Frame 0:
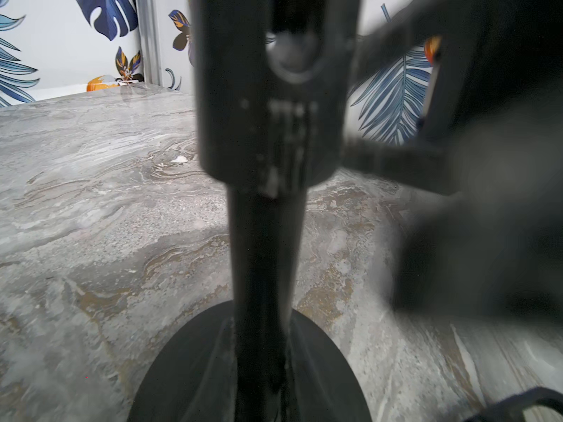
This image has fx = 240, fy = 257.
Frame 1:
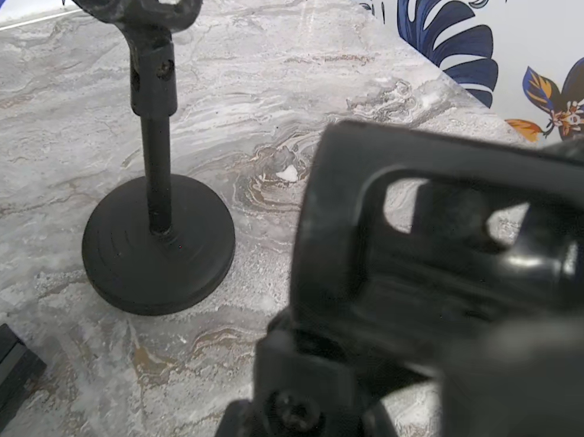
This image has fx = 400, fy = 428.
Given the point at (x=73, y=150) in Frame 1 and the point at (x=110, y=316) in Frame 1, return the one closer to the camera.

the point at (x=110, y=316) in Frame 1

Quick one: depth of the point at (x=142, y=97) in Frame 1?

approximately 8.4 inches

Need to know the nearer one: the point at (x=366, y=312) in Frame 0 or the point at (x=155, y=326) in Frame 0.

the point at (x=155, y=326) in Frame 0

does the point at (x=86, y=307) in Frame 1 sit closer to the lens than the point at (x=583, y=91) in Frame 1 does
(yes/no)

yes

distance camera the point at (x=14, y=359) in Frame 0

approximately 4.5 inches

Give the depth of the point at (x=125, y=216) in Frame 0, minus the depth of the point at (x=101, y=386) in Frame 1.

-2.6 inches

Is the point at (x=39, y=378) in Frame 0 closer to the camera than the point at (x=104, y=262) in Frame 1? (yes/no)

yes

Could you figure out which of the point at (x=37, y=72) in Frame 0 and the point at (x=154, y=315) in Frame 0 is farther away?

the point at (x=37, y=72) in Frame 0

